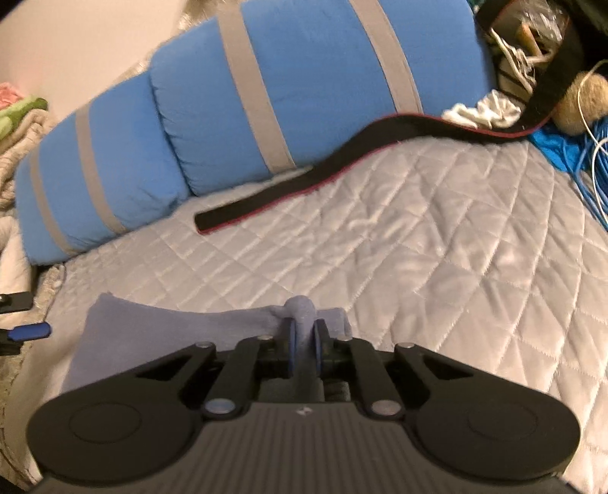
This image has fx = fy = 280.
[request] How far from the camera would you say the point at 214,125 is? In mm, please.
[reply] Approximately 411 millimetres
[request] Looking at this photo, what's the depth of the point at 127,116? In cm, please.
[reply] Approximately 42.7 centimetres
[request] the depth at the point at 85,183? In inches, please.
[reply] Approximately 18.1 inches
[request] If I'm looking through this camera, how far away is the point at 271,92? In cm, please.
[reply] Approximately 37.5 centimetres
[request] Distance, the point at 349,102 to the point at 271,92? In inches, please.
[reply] Approximately 4.7 inches
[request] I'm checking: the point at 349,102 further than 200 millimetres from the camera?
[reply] Yep
